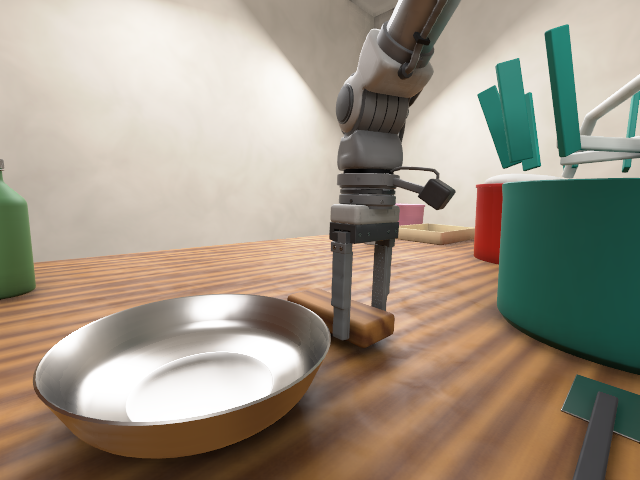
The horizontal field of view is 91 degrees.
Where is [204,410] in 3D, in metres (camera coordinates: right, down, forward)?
(-0.091, 0.134, 0.248)

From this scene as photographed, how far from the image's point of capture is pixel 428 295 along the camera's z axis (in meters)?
0.58

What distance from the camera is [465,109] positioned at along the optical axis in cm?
293.8

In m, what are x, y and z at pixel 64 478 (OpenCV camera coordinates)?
(-0.157, 0.147, 0.194)

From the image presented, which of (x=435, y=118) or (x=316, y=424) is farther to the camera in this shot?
(x=435, y=118)

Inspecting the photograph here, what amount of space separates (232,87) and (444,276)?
2.43 metres

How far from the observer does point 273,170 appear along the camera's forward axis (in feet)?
9.46

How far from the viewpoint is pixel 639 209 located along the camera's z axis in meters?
0.31

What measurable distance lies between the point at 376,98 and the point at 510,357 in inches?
12.61

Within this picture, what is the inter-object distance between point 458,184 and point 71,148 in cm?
304.1

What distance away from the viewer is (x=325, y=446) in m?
0.22

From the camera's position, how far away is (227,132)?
99.88 inches

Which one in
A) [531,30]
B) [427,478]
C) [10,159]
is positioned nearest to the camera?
[427,478]

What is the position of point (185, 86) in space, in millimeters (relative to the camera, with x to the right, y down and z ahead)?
(-970, -1107, 2277)

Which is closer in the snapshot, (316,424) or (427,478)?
(427,478)

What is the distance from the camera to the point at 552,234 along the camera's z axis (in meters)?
0.37

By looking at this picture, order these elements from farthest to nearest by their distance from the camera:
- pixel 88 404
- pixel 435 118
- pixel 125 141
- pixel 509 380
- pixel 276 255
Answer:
pixel 435 118
pixel 125 141
pixel 276 255
pixel 509 380
pixel 88 404

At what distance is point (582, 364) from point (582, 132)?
0.38 meters

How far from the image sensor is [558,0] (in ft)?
7.85

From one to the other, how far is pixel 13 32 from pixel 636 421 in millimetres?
2643

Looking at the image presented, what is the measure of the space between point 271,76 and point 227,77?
43.3 centimetres

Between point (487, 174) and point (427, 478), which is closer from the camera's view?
point (427, 478)

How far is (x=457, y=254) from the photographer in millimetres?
1008
